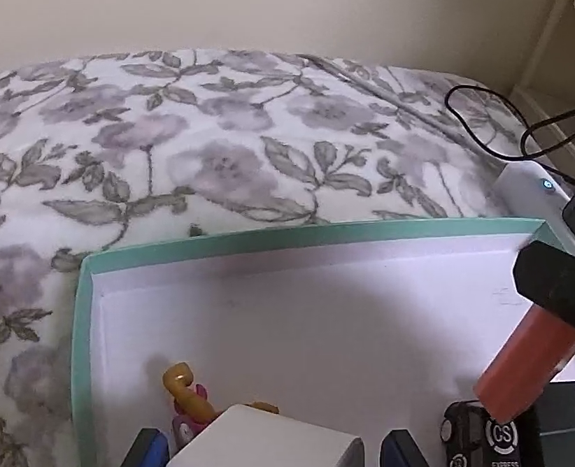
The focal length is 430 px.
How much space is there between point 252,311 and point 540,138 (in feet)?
1.472

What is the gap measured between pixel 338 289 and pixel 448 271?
0.251 ft

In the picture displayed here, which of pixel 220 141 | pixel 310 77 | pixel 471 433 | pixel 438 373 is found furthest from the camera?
pixel 310 77

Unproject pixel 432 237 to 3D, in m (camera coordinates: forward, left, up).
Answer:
(0.247, -0.086, 0.000)

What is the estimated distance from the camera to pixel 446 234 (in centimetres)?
24.9

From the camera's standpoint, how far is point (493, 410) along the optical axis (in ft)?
0.453

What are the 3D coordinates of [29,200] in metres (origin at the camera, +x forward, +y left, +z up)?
(0.244, 0.166, 0.030)

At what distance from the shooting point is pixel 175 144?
29.7 cm

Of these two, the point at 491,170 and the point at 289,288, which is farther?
the point at 491,170

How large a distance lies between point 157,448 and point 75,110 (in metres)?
0.310

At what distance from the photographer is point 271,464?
0.092 metres

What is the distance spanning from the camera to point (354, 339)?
8.13 inches

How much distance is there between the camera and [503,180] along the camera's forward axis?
321 millimetres

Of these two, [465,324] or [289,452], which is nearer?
[289,452]

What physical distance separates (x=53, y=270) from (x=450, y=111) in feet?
1.278

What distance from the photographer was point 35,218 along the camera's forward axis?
0.232 meters

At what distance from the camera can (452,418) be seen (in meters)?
0.173

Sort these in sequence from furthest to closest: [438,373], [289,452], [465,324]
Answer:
[465,324] > [438,373] > [289,452]

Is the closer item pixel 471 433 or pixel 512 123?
pixel 471 433

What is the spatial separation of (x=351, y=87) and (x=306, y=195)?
0.592ft

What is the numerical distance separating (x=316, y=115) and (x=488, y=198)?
0.503 feet

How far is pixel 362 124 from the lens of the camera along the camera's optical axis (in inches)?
13.93

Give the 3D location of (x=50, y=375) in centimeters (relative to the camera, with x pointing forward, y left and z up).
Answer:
(17.1, 11.2, -6.2)
